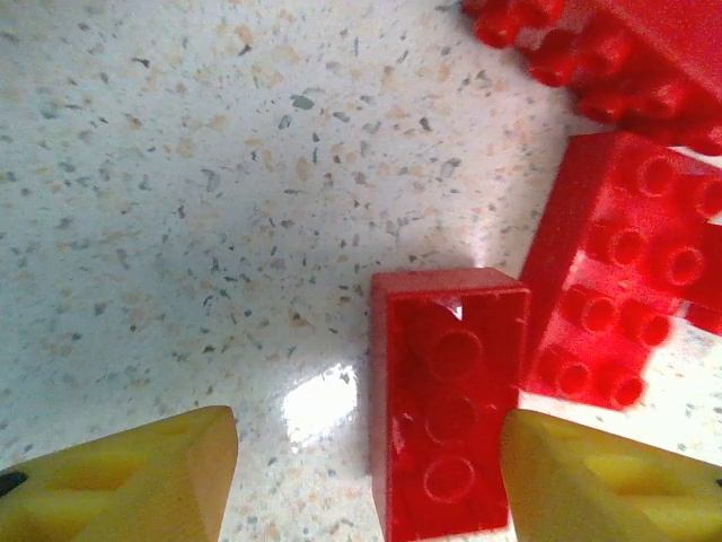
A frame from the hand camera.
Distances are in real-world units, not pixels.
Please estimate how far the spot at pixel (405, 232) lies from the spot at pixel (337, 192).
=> 0.020 meters
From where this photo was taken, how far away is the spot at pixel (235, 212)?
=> 0.103 meters
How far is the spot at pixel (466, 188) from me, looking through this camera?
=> 0.111 meters
